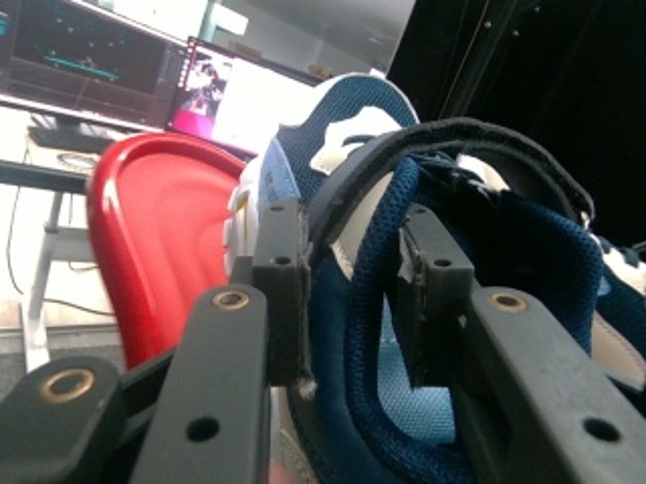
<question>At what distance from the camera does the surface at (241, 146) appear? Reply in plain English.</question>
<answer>The depth is 72.1 in.</answer>
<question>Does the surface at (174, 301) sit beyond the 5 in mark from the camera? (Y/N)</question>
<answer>Y</answer>
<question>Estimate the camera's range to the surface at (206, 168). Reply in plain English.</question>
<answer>I'd estimate 11.6 in.</answer>
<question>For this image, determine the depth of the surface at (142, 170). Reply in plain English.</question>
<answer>Its depth is about 10.0 in.</answer>
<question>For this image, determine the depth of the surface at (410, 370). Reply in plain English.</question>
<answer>3.4 in or so.</answer>
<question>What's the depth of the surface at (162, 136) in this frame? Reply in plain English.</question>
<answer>Close to 10.6 in.</answer>
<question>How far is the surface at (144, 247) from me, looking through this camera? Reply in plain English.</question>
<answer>Somewhere near 8.9 in.</answer>
